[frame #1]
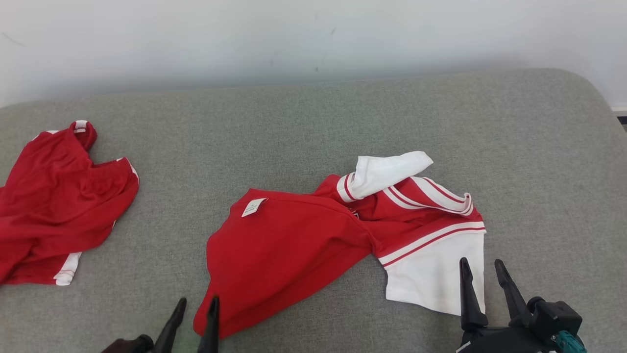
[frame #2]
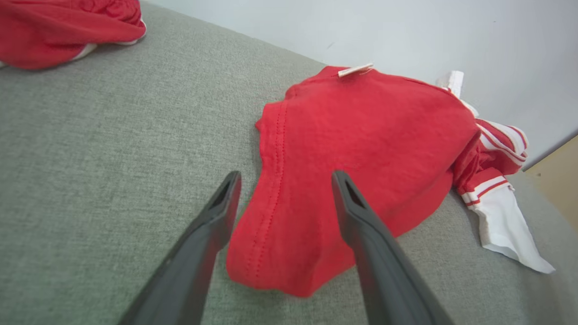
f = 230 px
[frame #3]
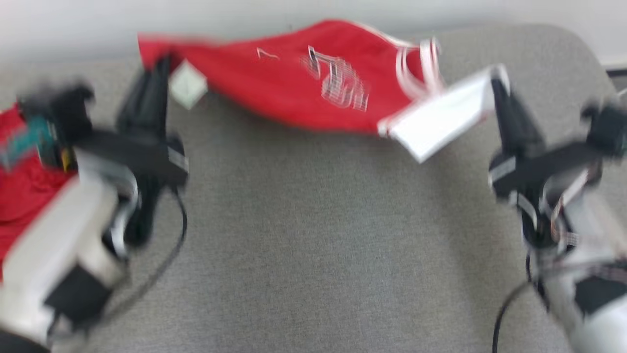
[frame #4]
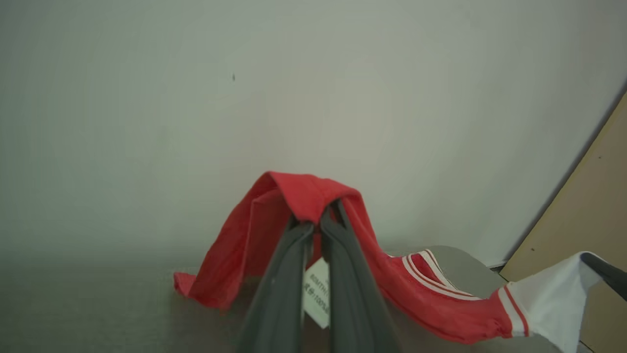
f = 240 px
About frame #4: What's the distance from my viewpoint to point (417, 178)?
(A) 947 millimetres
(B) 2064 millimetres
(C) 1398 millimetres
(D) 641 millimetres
(D) 641 millimetres
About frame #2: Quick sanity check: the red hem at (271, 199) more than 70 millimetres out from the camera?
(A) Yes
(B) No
(A) Yes
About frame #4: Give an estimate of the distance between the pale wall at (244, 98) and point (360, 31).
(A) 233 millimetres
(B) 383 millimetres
(A) 233 millimetres
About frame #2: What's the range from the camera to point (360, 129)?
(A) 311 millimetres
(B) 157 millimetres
(B) 157 millimetres
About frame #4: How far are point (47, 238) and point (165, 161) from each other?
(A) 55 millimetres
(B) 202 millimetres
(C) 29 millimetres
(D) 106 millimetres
(B) 202 millimetres
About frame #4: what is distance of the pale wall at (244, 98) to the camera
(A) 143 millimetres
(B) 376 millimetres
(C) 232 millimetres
(B) 376 millimetres
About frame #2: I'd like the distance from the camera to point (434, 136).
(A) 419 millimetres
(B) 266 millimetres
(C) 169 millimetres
(C) 169 millimetres
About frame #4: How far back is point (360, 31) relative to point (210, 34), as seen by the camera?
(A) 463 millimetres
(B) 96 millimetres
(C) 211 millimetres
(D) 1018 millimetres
(B) 96 millimetres
